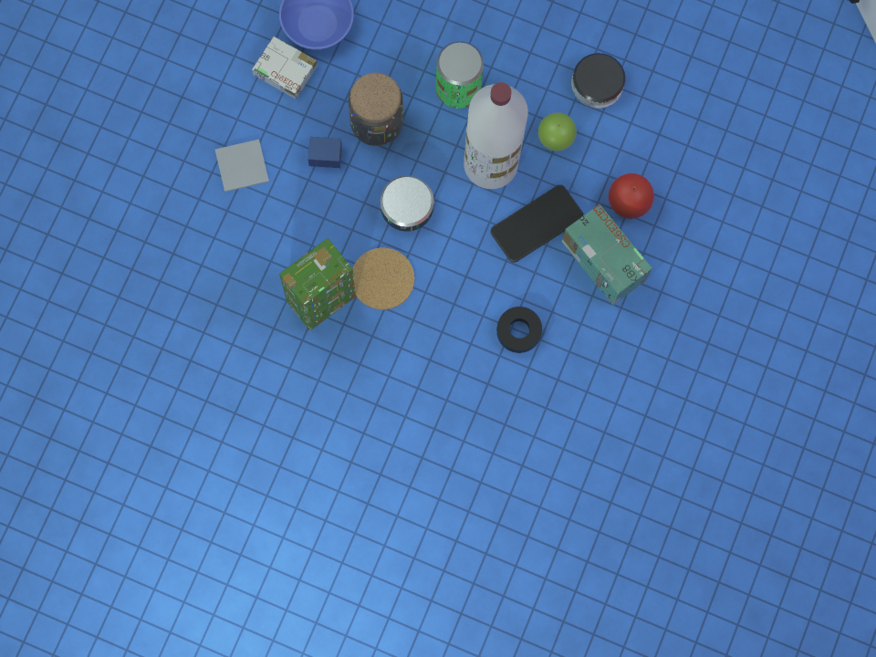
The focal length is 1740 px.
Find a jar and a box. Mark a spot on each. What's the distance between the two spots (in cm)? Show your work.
Jar: pixel (376, 109), depth ≈ 269.5 cm
Box: pixel (606, 254), depth ≈ 269.0 cm
Difference across the image ≈ 42.2 cm
Depth difference = 269.5 - 269.0 = 0.5 cm
Straight-line distance = sqrt(difference across the image^2 + depth difference^2) = sqrt(42.2^2 + 0.5^2) = 42.2 cm
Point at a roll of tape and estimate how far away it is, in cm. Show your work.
Location: (524, 318)
Edges: (496, 329), (541, 329)
Apparent span = 541 - 496 = 45 px
True span ≈ 7.0 cm
Depth = focal length * true span / apparent span = 1740 * 7.0 / 45 = 270.7 cm
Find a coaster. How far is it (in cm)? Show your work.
Location: (383, 278)
Edges: (380, 248), (387, 308)
Apparent span = sqrt((387 - 380)^2 + (308 - 248)^2) = 60 px
True span ≈ 9.8 cm
Depth = focal length * true span / apparent span = 1740 * 9.8 / 60 = 284.2 cm
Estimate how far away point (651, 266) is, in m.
2.687
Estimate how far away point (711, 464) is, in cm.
269.0
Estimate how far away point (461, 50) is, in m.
2.727
